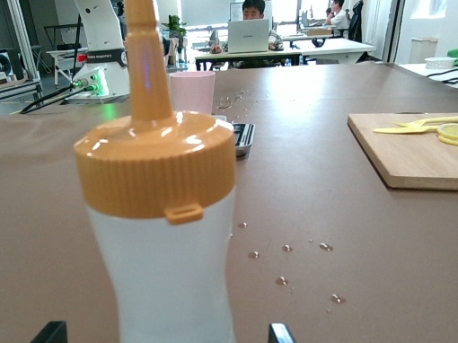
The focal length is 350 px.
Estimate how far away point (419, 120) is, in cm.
58.0
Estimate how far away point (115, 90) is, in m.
1.12
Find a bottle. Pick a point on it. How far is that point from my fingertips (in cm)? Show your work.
Where the fingertips would meet: at (170, 330), depth ≈ 16.4 cm
Bottle: at (165, 258), depth ≈ 10.6 cm
Forward = object depth − fingertip depth = 10.6 − 16.4 = -5.8 cm
Right of the fingertips ≈ 0.2 cm
Down from the fingertips ≈ -4.3 cm
Total distance = √(forward² + right² + down²) = √((-5.8)² + 0.2² + (-4.3)²) = 7.2 cm
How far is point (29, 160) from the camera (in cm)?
60.7
